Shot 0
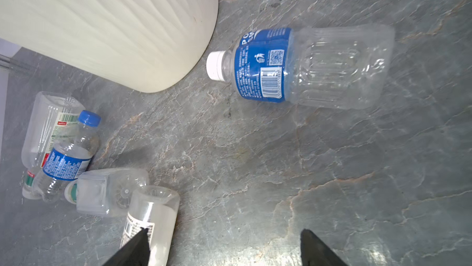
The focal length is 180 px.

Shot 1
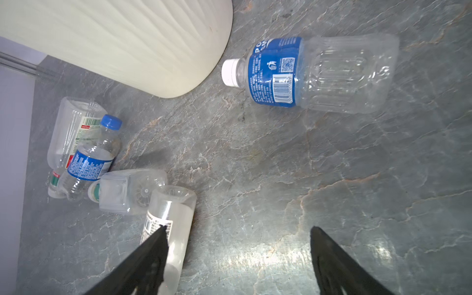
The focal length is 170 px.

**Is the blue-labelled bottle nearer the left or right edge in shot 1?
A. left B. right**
A

